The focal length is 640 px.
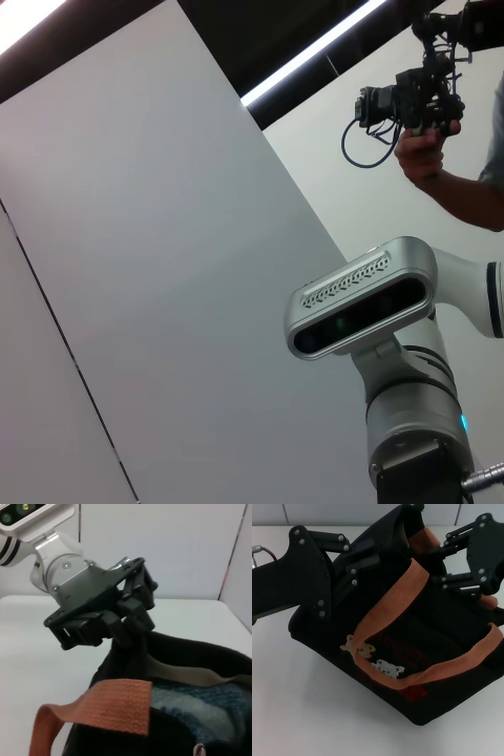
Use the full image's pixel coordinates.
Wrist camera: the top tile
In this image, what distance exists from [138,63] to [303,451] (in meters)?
0.647

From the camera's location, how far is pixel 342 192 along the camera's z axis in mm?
3136

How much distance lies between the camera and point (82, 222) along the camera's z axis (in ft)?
3.275

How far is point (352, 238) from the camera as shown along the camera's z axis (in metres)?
3.045

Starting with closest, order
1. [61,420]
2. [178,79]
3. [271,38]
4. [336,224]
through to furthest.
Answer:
[61,420] < [178,79] < [336,224] < [271,38]

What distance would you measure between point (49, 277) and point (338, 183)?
7.624 ft

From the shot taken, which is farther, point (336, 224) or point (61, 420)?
point (336, 224)

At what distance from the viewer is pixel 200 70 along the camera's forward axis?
3.296 feet

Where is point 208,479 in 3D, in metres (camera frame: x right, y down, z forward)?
(-0.058, 0.305, 0.864)

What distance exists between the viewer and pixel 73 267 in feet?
3.232

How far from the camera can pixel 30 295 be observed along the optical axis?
3.144 ft

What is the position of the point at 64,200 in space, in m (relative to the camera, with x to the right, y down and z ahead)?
(-0.292, -0.080, 1.015)

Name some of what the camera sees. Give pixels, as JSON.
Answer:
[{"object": "dark slotted sensor bar", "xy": [364, 304]}, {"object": "looping cable", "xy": [415, 90]}]

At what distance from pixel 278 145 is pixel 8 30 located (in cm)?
135.9

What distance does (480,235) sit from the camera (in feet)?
9.261

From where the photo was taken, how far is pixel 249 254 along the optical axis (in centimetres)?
91.7

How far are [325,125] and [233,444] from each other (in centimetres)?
263.2

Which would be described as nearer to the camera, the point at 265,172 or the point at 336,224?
the point at 265,172
